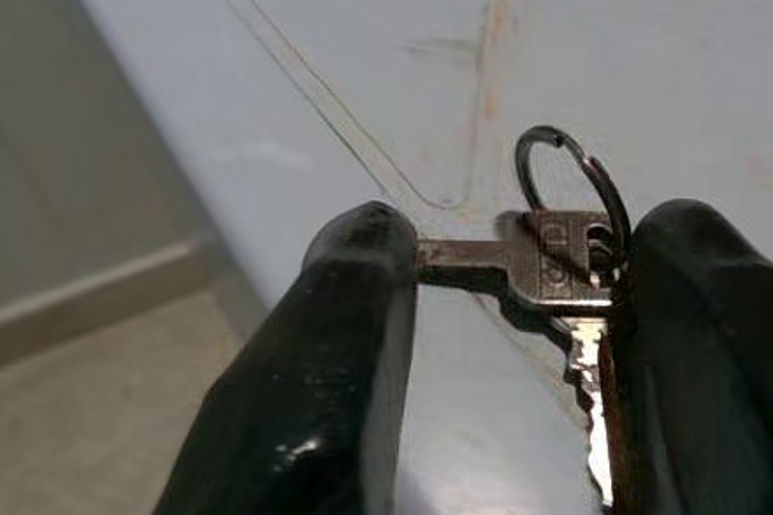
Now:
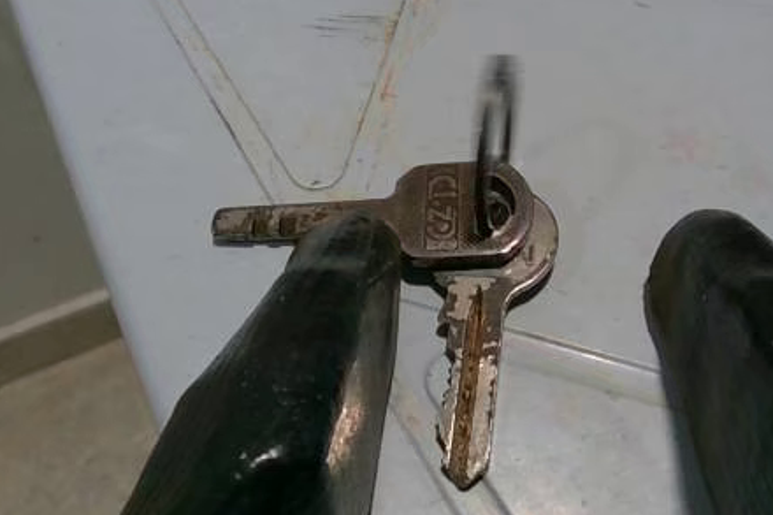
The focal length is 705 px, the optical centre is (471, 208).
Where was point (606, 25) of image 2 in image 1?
[670, 58]
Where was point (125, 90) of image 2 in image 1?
[238, 106]
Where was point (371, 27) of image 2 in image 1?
[459, 51]
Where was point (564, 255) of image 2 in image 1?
hidden
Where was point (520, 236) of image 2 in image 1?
moved
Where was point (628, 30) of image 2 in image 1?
[689, 64]
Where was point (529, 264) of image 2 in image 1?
moved
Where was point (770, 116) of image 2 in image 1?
out of view
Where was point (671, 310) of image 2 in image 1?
on the gripper
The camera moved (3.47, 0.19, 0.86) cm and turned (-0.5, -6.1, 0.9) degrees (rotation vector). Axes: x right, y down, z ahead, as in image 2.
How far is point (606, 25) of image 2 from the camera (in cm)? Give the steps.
In image 1: (670, 58)
Lens distortion: small
With the camera's turn undone = (670, 58) rotated by (0.5, 6.1, -0.9) degrees = (752, 42)
Parallax in x = 752 - 606 = 146 px
Pixels from centre = 752 - 471 = 281 px
Depth = (focal length * move right - pixels from centre * move ahead) / parallax = (705 * 3.47 - 281 * 0.86) / 146 = (2446.35 - 241.66) / 146 = 2204.69 / 146 = 15.1 cm
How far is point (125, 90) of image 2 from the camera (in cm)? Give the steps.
In image 1: (238, 106)
Lens distortion: small
With the camera's turn undone = (238, 106) rotated by (0.5, 6.1, -0.9) degrees = (317, 106)
Parallax in x = 317 - 125 = 192 px
Pixels from centre = 317 - 471 = -154 px
Depth = (focal length * move right - pixels from centre * move ahead) / parallax = (705 * 3.47 - (-154) * 0.86) / 192 = (2446.35 - (-132.44)) / 192 = 2578.79 / 192 = 13.4 cm
